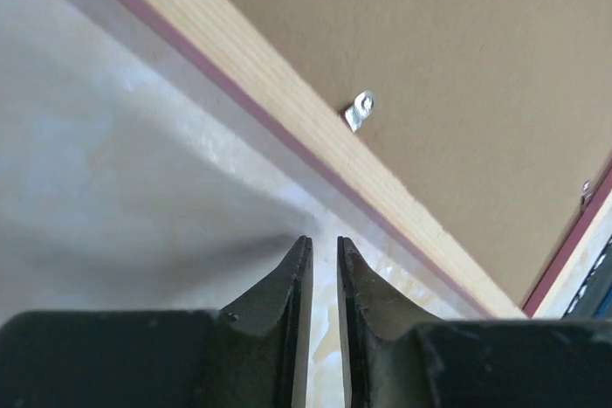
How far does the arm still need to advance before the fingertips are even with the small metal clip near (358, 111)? 4.2 centimeters.
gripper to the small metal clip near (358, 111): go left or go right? Right.
